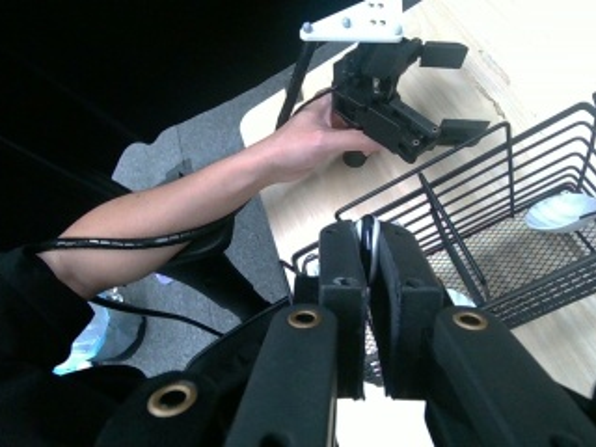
Query: the depth at point (587,248)?
Result: 30.1 cm.
Query: How far do you reckon point (587,248) is from point (196,203)?
Result: 33.9 cm.
Query: Compare the depth of point (81,84) and point (444,30); which is closer to the camera?
Result: Point (444,30).
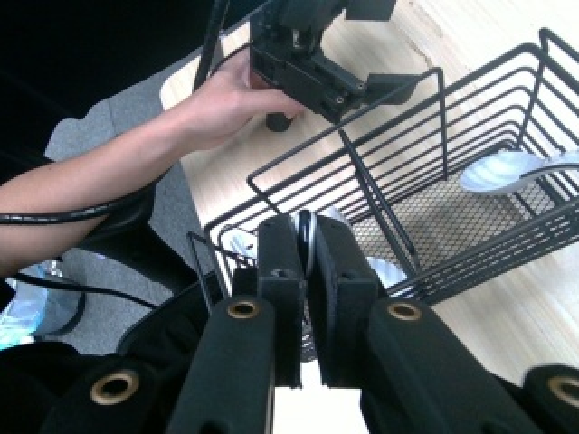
Query: the depth at point (15,367)?
Result: 38.4 cm.
Query: How far do you reckon point (15,367) is from point (71,22)?
Result: 101.4 cm.
Query: Compare the depth of point (147,239) and point (161,169); which is closer to the camera?
Result: Point (161,169).
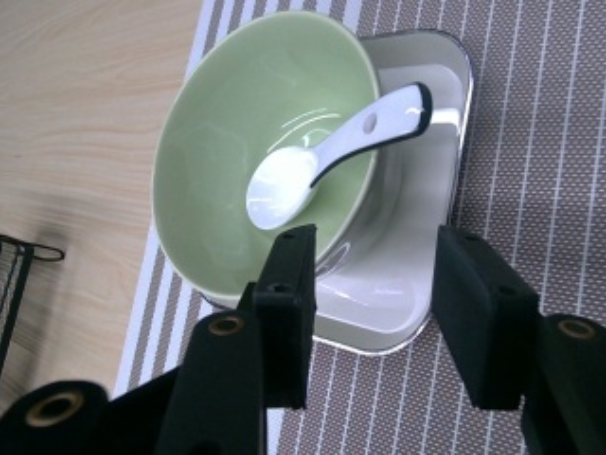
Query: the depth at point (487,198)?
Result: 17.8 cm.
Query: How far do you reckon point (14,118) is from point (322,129)?
Result: 46.5 cm.
Query: Compare the depth of point (322,129) and point (14,118); which is closer to the camera?
Result: Point (322,129).
